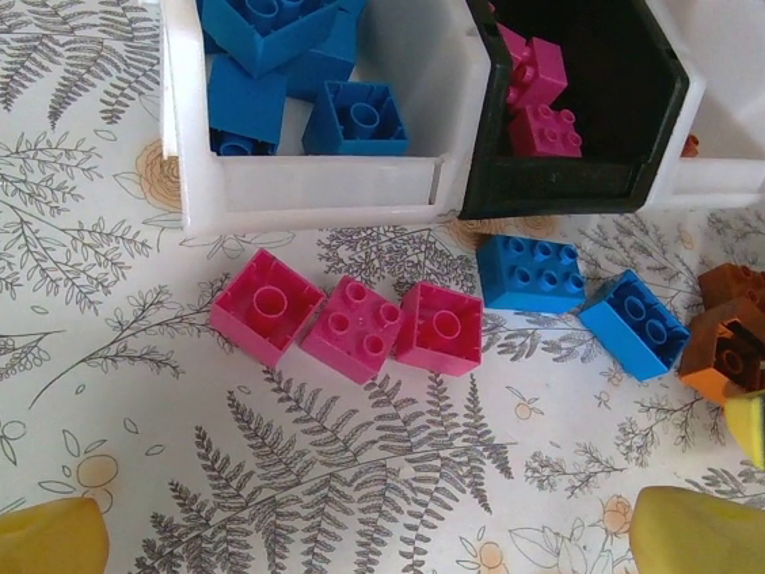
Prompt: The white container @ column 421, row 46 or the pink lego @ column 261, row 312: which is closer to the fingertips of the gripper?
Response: the pink lego

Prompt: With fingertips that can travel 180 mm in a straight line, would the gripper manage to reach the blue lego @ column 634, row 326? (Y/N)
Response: N

